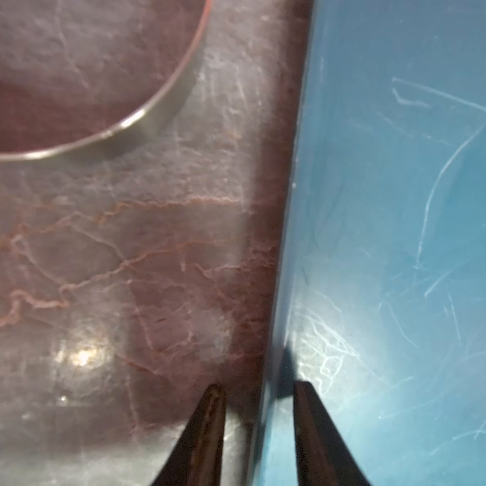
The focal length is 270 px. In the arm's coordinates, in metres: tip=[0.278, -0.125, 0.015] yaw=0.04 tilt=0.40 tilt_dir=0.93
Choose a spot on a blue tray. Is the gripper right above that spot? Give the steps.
Blue tray: pixel (471, 166)
Where the gripper would land: (256, 386)
Error right in the image ≈ 0.080 m
Error up in the image ≈ 0.074 m
Image right, in the arm's axes = (cos(yaw), sin(yaw)) = (cos(0.04), sin(0.04)) = (0.999, 0.040)
Image up, in the arm's axes = (-sin(yaw), cos(yaw)) = (-0.040, 0.999)
Move = error right * image right + error up * image up = 0.080 * (0.999, 0.040) + 0.074 * (-0.040, 0.999) = (0.077, 0.077) m
Goal = tip + move = (0.278, -0.125) + (0.077, 0.077) = (0.355, -0.048) m
Distance to move = sqrt(0.077^2 + 0.077^2) = 0.109 m
Lined up (within 0.02 m)? 0.109 >= 0.02, so no
